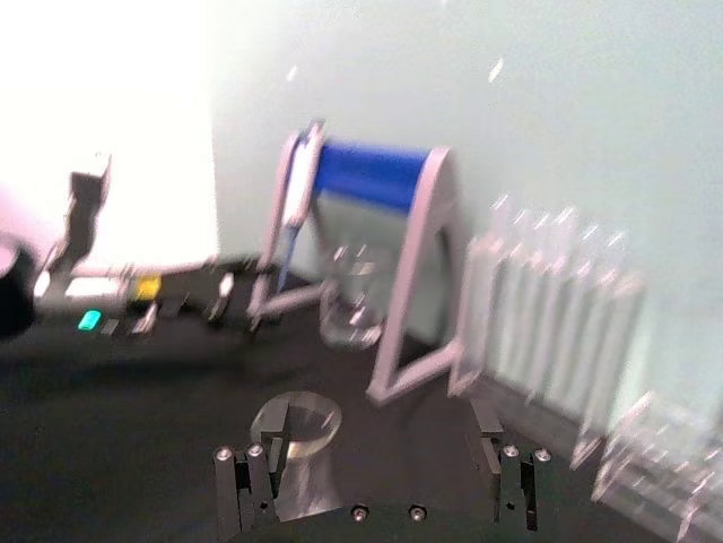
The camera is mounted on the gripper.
Prompt: Need depth of the surface at <81, 51> from the camera. No need to be exact.
Response: 892 mm

Prompt: ok so the surface at <67, 379> and the surface at <686, 267>, which one is further away from the camera in this shot
Response: The surface at <67, 379>

Prompt: Tell me the distance between the camera and the surface at <643, 44>. No need to be exact.
Response: 372 mm

Prompt: The surface at <397, 347> is it farther from camera than the surface at <316, 67>?
Response: Nope

Prompt: From where this photo was taken, how far away is the surface at <482, 191>? No need to be exact.
Response: 526 mm

Prompt: how far away is the surface at <316, 67> from the surface at <397, 347>
No need to be exact.
Response: 490 mm

